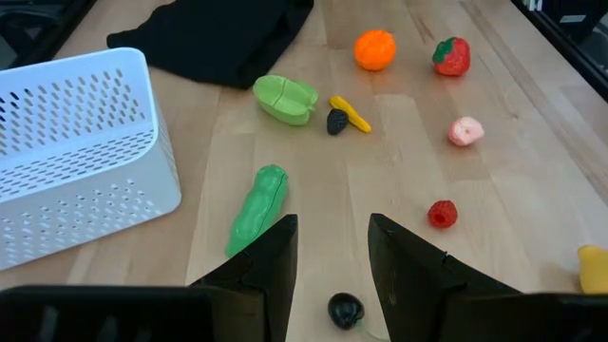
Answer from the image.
For the fingertips to be even with the black cloth at pixel (x=216, y=41), the arm must advance 35.0 centimeters.
The fingertips will meet the small dark berry at pixel (x=338, y=117) after a gripper-frame move of 2.3 centimeters right, 0.0 centimeters up and 23.1 centimeters forward.
The up/down offset of the black cloth at pixel (x=216, y=41) from the tool axis, in the gripper's frame, is 8.3 centimeters up.
To grasp the black cloth at pixel (x=216, y=41), the jaws have to slide left.
Horizontally, the cucumber at pixel (x=256, y=218) is offset from the gripper to the left.
